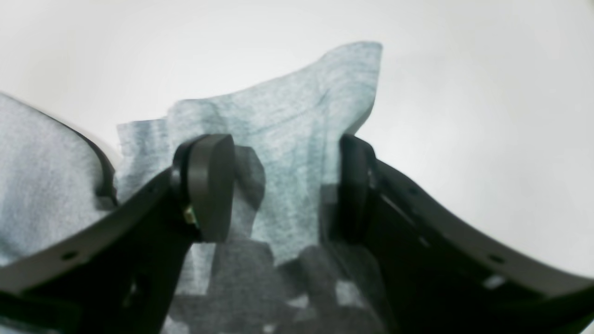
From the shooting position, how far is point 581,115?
0.083 m

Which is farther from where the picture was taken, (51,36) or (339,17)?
(51,36)

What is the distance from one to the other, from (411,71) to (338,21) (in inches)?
1.54

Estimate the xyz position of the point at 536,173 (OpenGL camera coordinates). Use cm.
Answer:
(8.2, -0.2, -8.6)

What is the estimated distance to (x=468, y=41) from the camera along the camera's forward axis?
9.7cm

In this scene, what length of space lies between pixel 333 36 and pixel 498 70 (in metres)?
0.065

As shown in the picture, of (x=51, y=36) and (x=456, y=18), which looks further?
(x=51, y=36)

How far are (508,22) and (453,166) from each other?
2.21 inches

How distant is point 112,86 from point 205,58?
6.3 cm

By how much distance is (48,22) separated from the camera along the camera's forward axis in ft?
0.547

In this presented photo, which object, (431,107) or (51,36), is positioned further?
(51,36)

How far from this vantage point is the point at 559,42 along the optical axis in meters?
0.086

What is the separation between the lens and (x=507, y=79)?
0.091 meters

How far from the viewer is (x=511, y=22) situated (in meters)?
0.091

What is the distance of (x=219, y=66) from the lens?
0.126 m

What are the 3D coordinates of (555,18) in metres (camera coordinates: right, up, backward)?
(0.091, 0.052, -0.087)

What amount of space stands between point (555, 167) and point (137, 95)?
0.189 m

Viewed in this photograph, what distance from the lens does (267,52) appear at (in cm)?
11.9

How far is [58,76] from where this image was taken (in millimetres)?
160

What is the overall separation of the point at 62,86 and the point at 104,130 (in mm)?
50

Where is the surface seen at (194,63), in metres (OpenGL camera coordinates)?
(-0.053, 0.054, -0.132)
